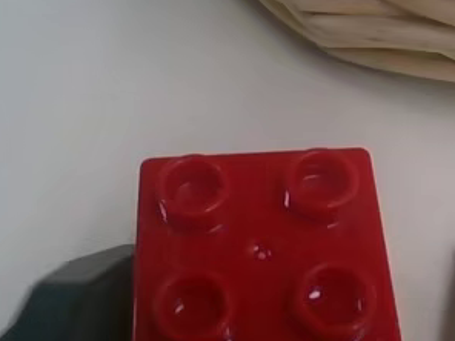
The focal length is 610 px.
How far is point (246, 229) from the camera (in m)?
0.08
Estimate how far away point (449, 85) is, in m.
0.12
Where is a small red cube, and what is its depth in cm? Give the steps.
Pixel: (262, 274)
Opposite edges: (135, 296), (391, 283)
Apparent size = √((391 − 135)² + (296 − 283)²) = 256 px
Real size ≈ 3.3 cm
Depth = focal length × real size / apparent size = 610 × 3.3 / 256 = 7.9 cm
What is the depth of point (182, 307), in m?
0.07
